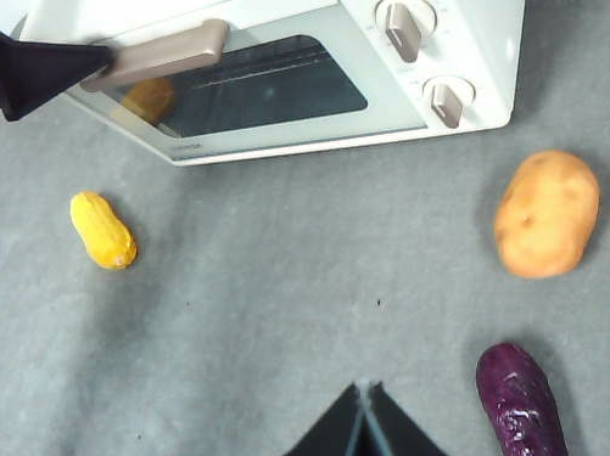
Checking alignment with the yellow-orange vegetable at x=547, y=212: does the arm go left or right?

I'm going with right.

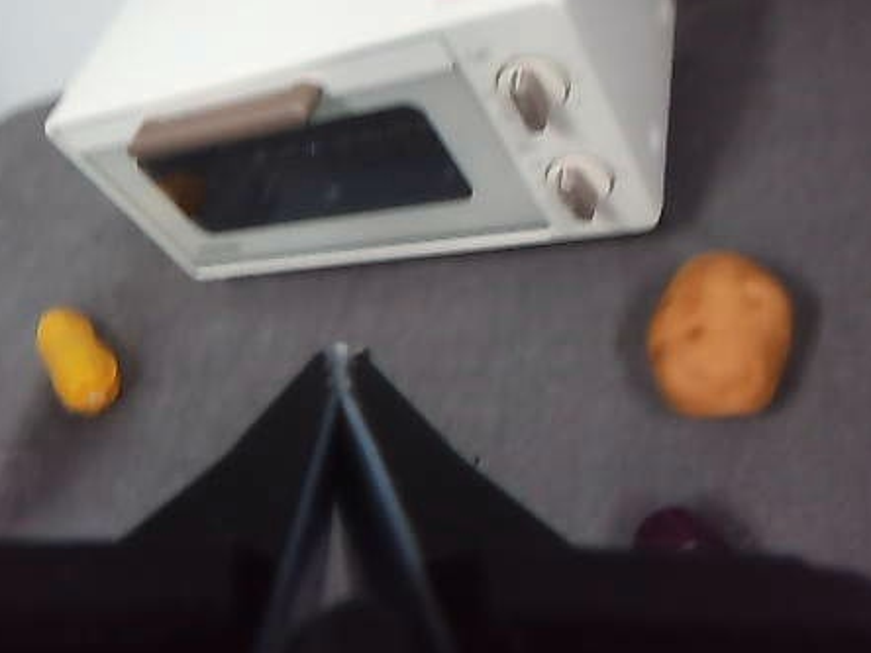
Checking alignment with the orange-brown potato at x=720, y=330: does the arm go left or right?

I'm going with right.

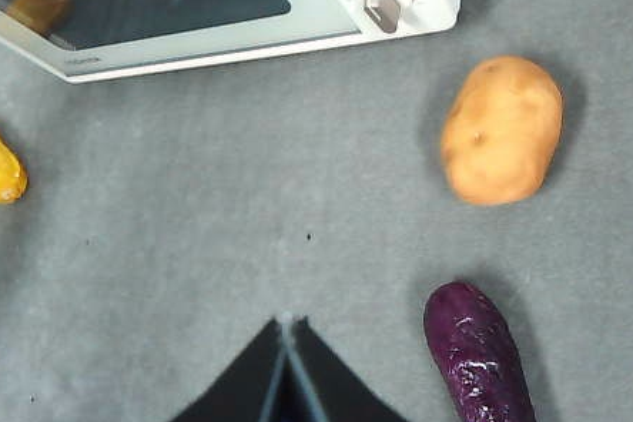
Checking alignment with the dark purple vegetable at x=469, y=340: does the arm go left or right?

I'm going with right.

